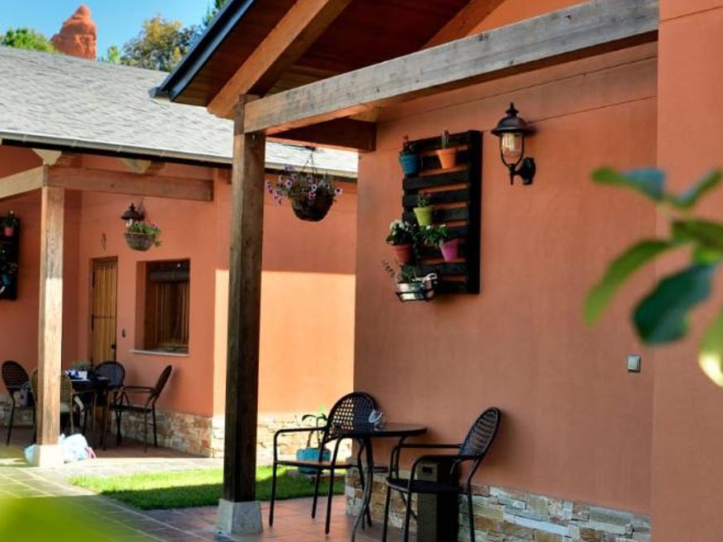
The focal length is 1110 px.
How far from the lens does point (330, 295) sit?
1211 centimetres

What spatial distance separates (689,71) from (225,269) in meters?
7.51

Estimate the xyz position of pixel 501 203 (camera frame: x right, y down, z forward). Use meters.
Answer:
(0.94, -0.45, 7.41)

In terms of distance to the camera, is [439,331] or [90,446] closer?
[439,331]

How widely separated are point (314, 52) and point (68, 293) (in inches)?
299

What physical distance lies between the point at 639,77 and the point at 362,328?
306cm

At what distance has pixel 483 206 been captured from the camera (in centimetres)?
755

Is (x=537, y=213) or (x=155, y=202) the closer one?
(x=537, y=213)

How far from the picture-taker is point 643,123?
21.2 feet

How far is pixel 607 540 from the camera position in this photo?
6.56 meters

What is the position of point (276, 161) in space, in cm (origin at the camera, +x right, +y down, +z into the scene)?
(-90, -116, 1196)

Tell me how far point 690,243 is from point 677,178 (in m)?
4.12

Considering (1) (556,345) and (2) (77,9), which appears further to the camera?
(2) (77,9)

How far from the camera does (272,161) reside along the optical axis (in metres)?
11.9

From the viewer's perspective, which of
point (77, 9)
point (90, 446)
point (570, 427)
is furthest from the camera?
point (77, 9)

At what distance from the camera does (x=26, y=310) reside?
46.5 ft

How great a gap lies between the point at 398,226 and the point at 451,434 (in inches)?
59.4

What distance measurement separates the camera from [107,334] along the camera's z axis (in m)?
13.9

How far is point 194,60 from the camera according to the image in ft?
25.4

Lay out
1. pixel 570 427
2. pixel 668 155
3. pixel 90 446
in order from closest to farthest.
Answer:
1. pixel 668 155
2. pixel 570 427
3. pixel 90 446

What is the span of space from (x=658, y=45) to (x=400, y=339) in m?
3.64

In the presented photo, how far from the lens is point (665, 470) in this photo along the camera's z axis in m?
4.62

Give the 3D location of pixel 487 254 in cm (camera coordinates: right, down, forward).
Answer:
(86, -11, 750)
